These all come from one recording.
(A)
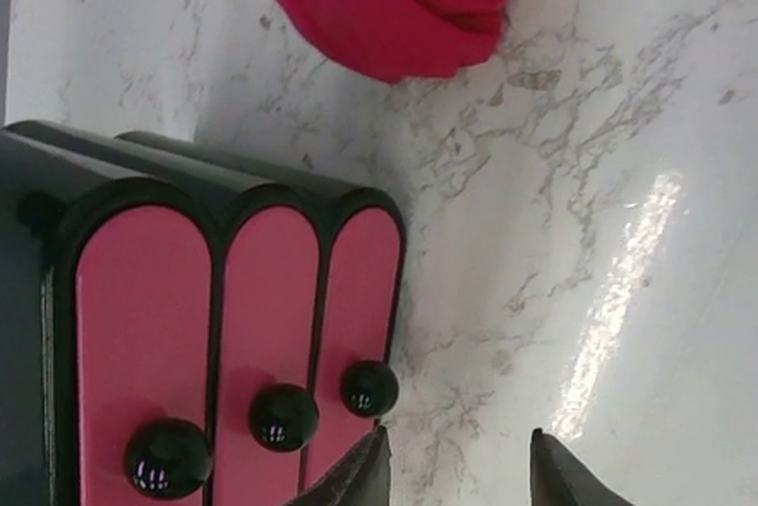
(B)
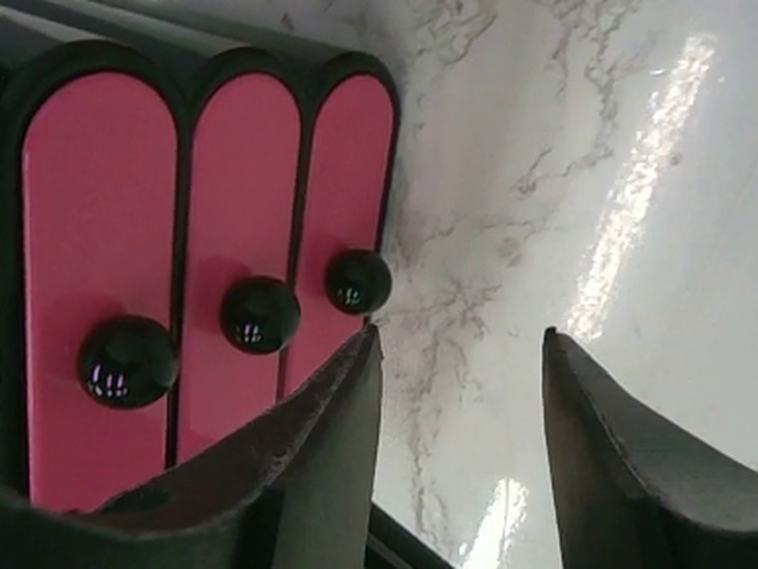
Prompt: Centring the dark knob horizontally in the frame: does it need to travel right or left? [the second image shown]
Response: right

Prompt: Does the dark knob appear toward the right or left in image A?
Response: left

